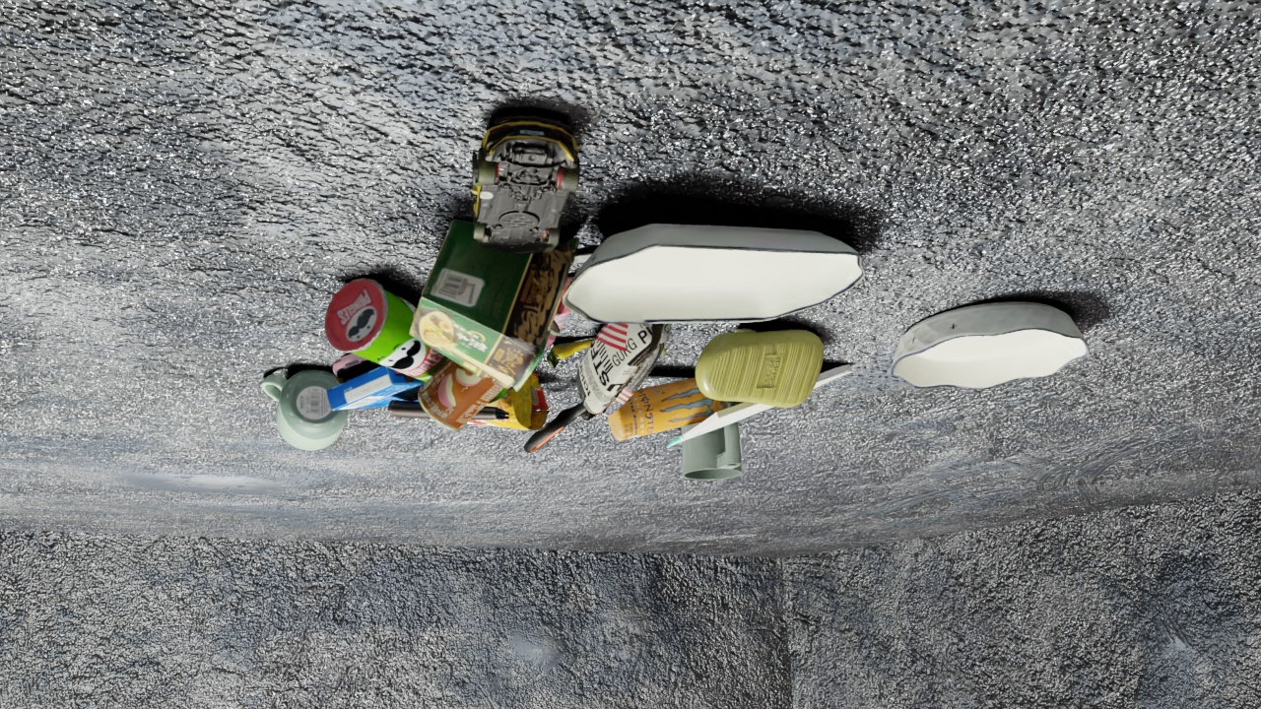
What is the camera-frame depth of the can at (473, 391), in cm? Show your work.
Edges: (419, 390), (547, 410)
Real size across the line of sight ≈ 12.7 cm
Apparent size = √((547 - 419)² + (410 - 390)²) = 130 px
Focal length ≈ 900 px
Distance = focal length · real size / apparent size = 900 · 12.7 / 130 = 87.9 cm
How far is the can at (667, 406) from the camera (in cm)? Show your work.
Edges: (609, 427), (723, 402)
Real size across the line of sight ≈ 14.7 cm
Apparent size = √((723 - 609)² + (427 - 402)²) = 117 px
Distance = focal length · real size / apparent size = 900 · 14.7 / 117 = 113.1 cm
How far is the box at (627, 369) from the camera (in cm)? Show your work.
Edges: (656, 324), (593, 415)
Real size across the line of sight ≈ 11.7 cm
Apparent size = √((656 - 593)² + (415 - 324)²) = 111 px
Distance = focal length · real size / apparent size = 900 · 11.7 / 111 = 94.9 cm
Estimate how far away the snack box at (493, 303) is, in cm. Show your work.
Edges: (568, 241), (514, 387)
Real size across the line of sight ≈ 13.0 cm
Apparent size = √((568 - 514)² + (387 - 241)²) = 156 px
Distance = focal length · real size / apparent size = 900 · 13.0 / 156 = 75.0 cm
